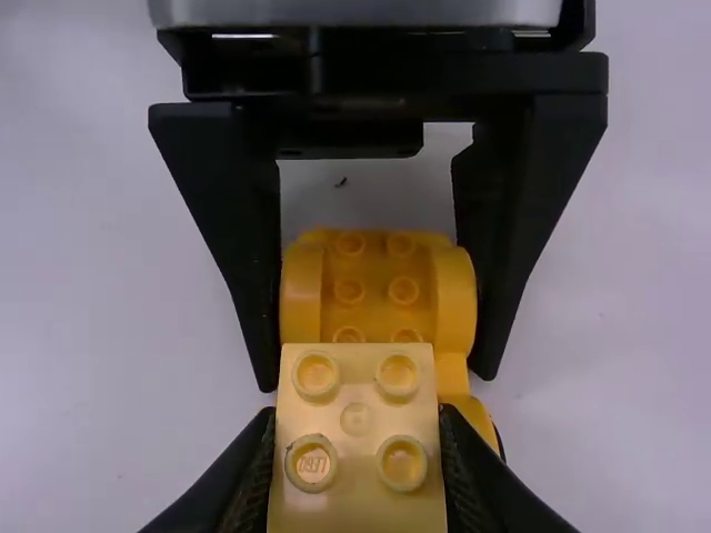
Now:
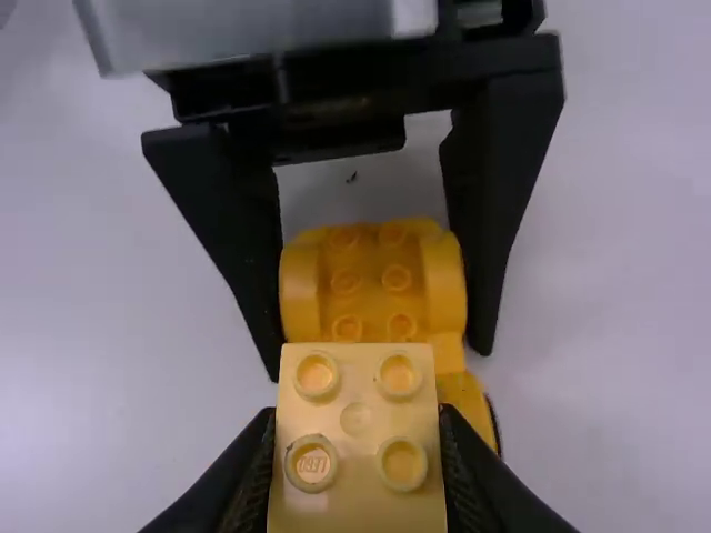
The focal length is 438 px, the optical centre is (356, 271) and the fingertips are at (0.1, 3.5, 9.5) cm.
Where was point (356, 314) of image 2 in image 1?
[358, 325]
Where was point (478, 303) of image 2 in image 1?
[488, 324]
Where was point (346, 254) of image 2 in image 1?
[351, 261]
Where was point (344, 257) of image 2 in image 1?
[350, 263]
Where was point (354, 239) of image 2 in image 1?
[362, 245]
